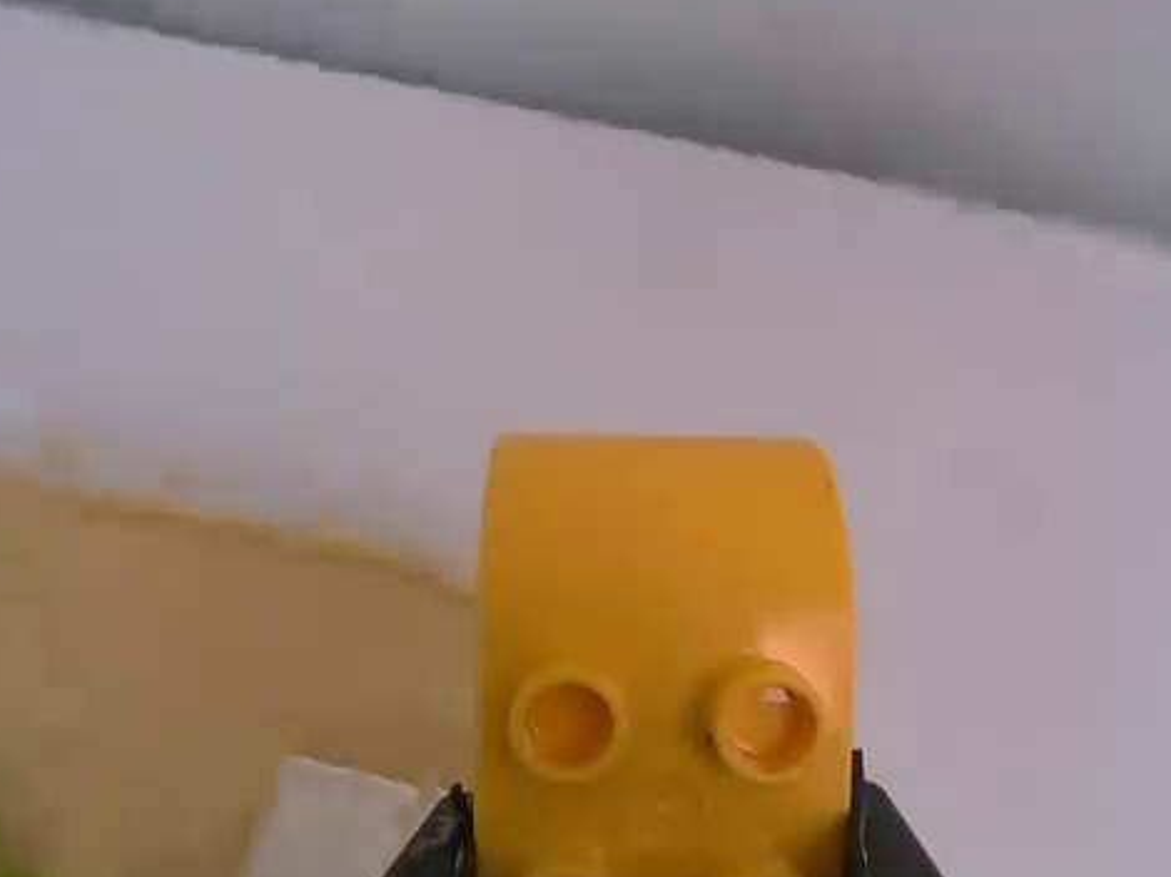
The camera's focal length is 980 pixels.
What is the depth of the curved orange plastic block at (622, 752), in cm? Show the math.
Real size ≈ 3.1 cm
Edge pixels: (479, 752), (850, 752)
Size in pixels = 850 - 479 = 371 px
Distance from the camera = focal length × real size / size in pixels = 980 × 3.1 / 371 = 8.2 cm
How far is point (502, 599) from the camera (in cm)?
8.1
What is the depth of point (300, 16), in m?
0.314
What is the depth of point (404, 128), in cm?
30.5
